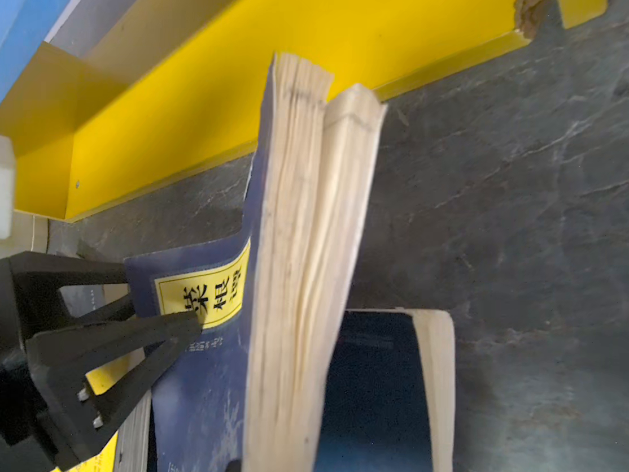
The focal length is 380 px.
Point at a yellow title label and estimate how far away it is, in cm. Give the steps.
Pixel: (207, 291)
Opposite edges: (202, 270), (224, 322)
Size in the image = √((224 − 202)² + (322 − 270)²) = 56 px
Actual size ≈ 2.8 cm
Depth = focal length × actual size ÷ size in the image = 380 × 2.8 ÷ 56 = 19.0 cm
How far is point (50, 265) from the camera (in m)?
0.20
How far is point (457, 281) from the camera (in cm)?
15.8
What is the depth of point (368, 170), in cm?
7.6
